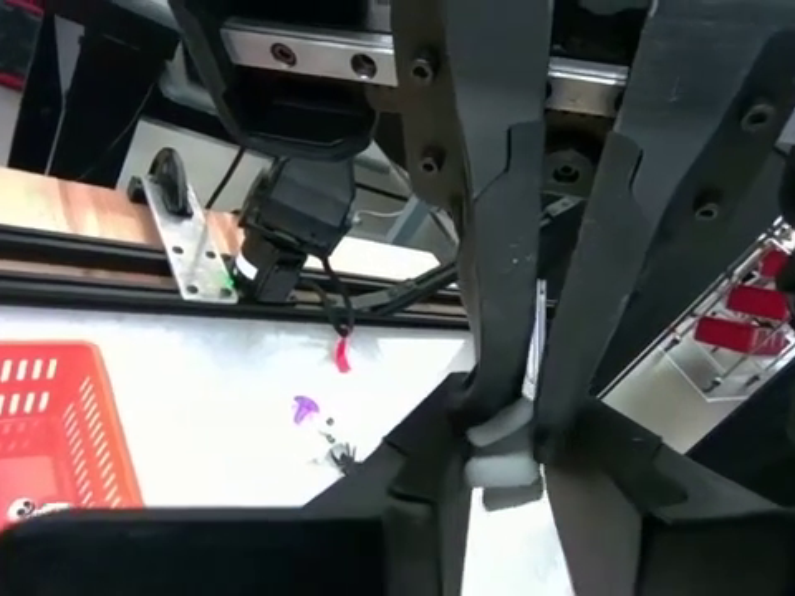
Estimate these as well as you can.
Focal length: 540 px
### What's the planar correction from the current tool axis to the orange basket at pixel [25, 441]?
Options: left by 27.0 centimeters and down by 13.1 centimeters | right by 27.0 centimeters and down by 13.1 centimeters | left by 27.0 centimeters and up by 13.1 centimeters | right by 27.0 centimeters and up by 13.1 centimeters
left by 27.0 centimeters and down by 13.1 centimeters

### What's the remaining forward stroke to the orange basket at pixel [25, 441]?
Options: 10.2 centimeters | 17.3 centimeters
17.3 centimeters

